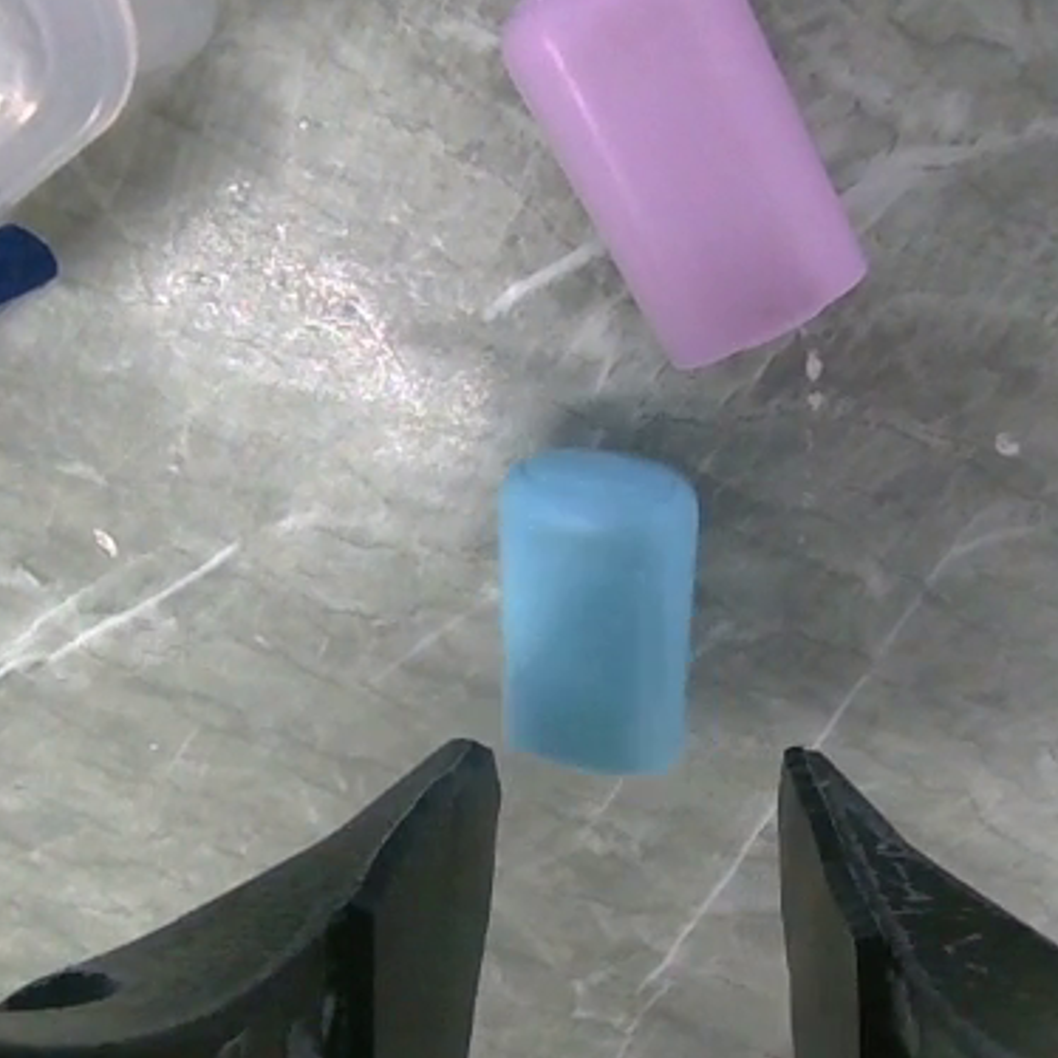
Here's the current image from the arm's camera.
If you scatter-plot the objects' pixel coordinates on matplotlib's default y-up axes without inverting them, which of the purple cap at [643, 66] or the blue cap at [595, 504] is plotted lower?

the purple cap

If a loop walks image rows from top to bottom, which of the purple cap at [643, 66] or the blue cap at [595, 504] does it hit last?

the blue cap

